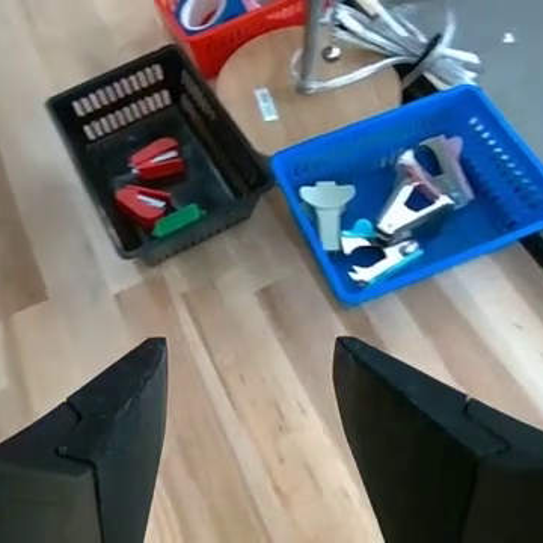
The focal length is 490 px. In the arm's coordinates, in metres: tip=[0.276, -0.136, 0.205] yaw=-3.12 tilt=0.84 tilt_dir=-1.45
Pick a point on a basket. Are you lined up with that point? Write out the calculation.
Basket: pixel (175, 196)
Where the gripper would land if lowered straight down: (266, 461)
Offset right in the picture ≈ -0.062 m
Offset up in the picture ≈ 0.192 m
Picture right, in the arm's axes = (cos(yaw), sin(yaw)) = (cos(-3.12), sin(-3.12)) = (-1.000, -0.022)
Picture up, in the arm's axes = (-sin(yaw), cos(yaw)) = (0.022, -1.000)
Move = offset right × picture right + offset up × picture up = -0.062 × (-1.000, -0.022) + 0.192 × (0.022, -1.000) = (0.066, -0.191) m
New position = tip + move = (0.276, -0.136) + (0.066, -0.191) = (0.342, -0.327) m
Distance to move = √(0.066² + (-0.191)²) = 0.202 m
Lined up (within 0.02 m)? 0.202 ≥ 0.02, so no
